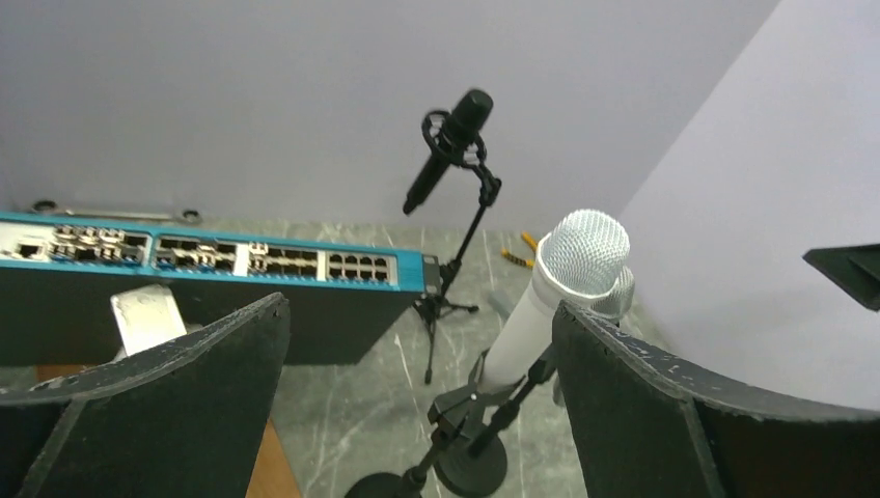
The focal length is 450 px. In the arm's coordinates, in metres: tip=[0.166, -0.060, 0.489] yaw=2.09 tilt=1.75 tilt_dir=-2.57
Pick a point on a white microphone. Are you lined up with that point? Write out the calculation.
White microphone: at (581, 254)
Going straight down, the gripper lands: below the image
Gap right in the image ≈ 0.094 m
Gap up in the image ≈ 0.082 m
Image right, in the arm's axes = (cos(yaw), sin(yaw)) = (cos(2.09), sin(2.09)) = (-0.496, 0.868)
Image up, in the arm's axes = (-sin(yaw), cos(yaw)) = (-0.868, -0.496)
Move = gap right × image right + gap up × image up = 0.094 × (-0.496, 0.868) + 0.082 × (-0.868, -0.496) = (-0.118, 0.041) m
Goal = tip + move = (0.166, -0.060) + (-0.118, 0.041) = (0.048, -0.019) m
Distance to move = √((-0.118)² + 0.041²) = 0.125 m
Lined up (within 0.02 m)? 0.125 ≥ 0.02, so no
